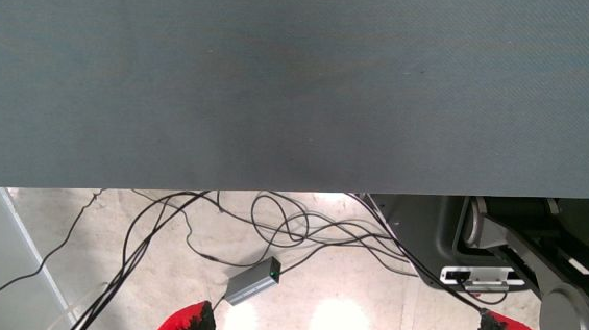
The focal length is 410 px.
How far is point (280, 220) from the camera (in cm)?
132.6
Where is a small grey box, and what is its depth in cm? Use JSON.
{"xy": [252, 282], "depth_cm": 136.5}
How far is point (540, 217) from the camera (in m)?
0.809
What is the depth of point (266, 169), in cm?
20.6
